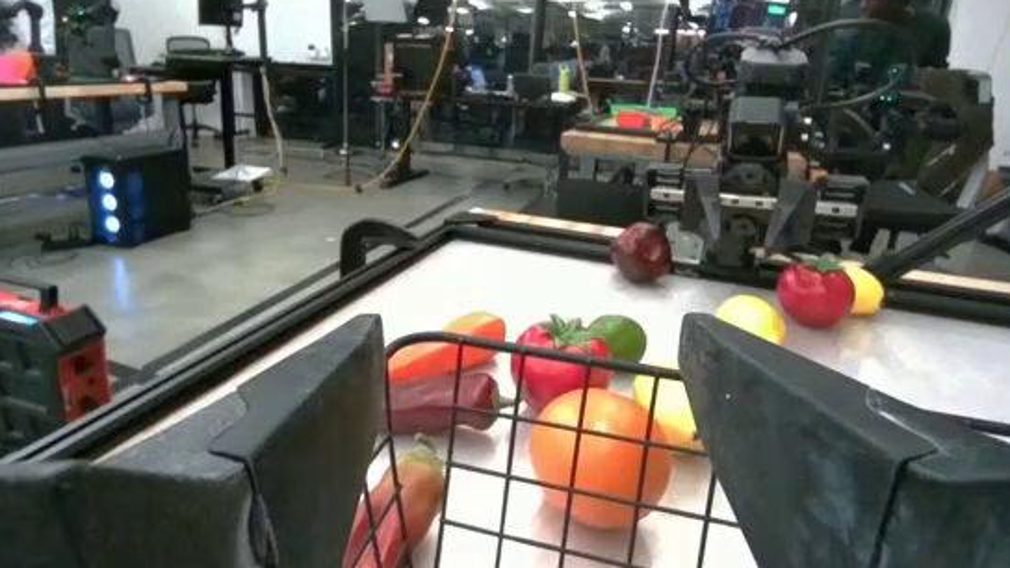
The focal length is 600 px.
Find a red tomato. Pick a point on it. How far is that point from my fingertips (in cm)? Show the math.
Where the fingertips would meet: pixel (533, 344), depth ≈ 11.0 cm
Red tomato: pixel (815, 288), depth ≈ 58.3 cm
Ahead = object depth - fingertip depth = 58.3 - 11.0 = 47.3 cm
Right of the fingertips ≈ 32.0 cm
Down from the fingertips ≈ 2.9 cm
Total distance = √(ahead² + right² + down²) = √(47.3² + 32.0² + 2.9²) = 57.2 cm
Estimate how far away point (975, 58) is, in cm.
396.0
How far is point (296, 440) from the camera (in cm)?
6.8
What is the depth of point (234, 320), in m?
2.421
